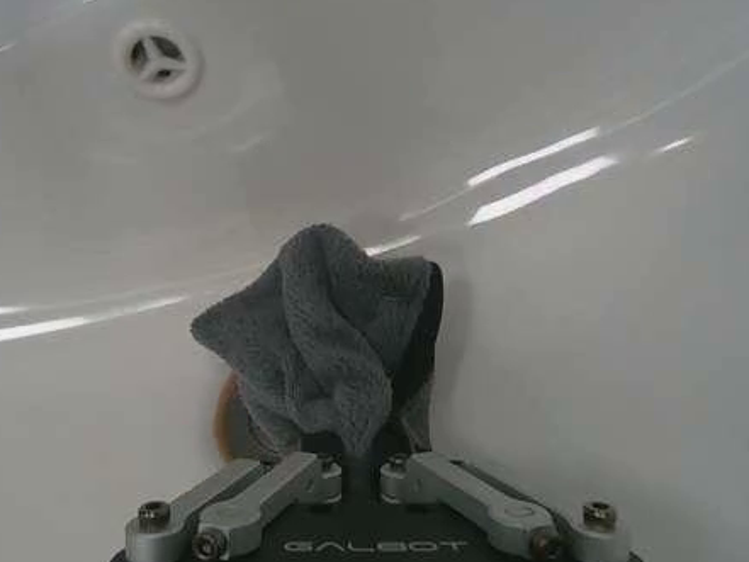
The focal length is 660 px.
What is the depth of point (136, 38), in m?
0.22
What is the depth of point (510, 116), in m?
0.22
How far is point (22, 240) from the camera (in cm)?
28.7
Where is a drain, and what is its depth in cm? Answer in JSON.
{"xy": [155, 56], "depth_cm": 22.7}
